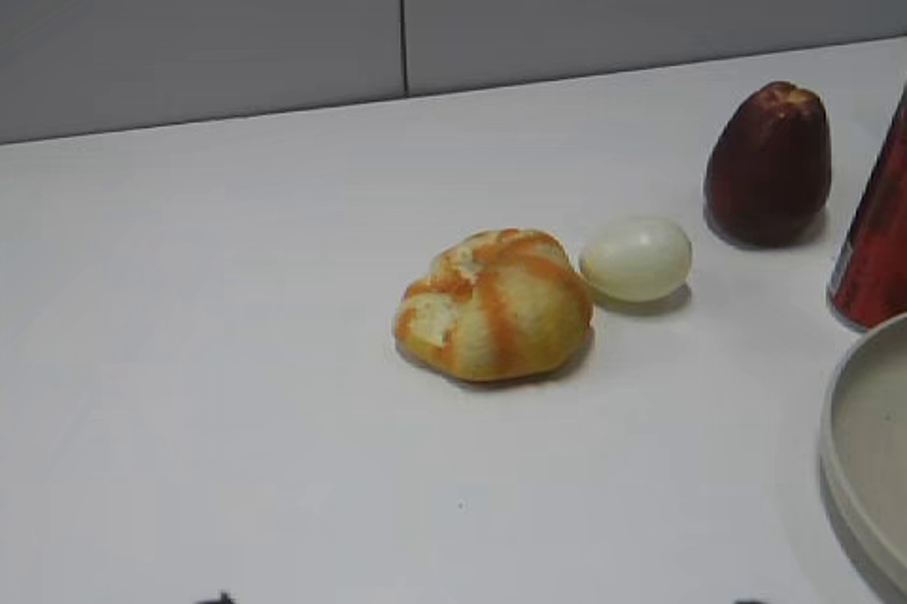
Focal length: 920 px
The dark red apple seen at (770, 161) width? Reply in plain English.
For the dark red apple seen at (770, 161), the width is 0.066 m.

